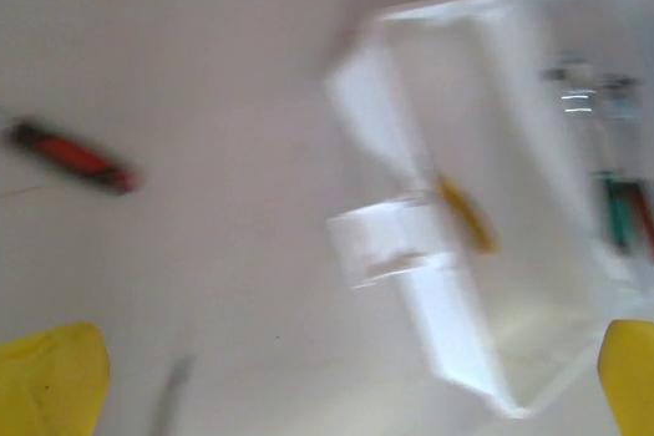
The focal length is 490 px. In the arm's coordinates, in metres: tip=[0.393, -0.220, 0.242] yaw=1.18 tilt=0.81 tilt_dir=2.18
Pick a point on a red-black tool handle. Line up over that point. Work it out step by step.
Red-black tool handle: at (62, 151)
Where the gripper would land: (167, 296)
Offset right in the picture ≈ -0.061 m
Offset up in the picture ≈ 0.077 m
Picture right, in the arm's axes = (cos(yaw), sin(yaw)) = (cos(1.18), sin(1.18)) = (0.381, 0.925)
Picture up, in the arm's axes = (-sin(yaw), cos(yaw)) = (-0.925, 0.381)
Move = offset right × picture right + offset up × picture up = -0.061 × (0.381, 0.925) + 0.077 × (-0.925, 0.381) = (-0.094, -0.027) m
Goal = tip + move = (0.393, -0.220) + (-0.094, -0.027) = (0.299, -0.247) m
Distance to move = √((-0.094)² + (-0.027)²) = 0.098 m
Already lined up (within 0.02 m)? 0.098 ≥ 0.02, so no
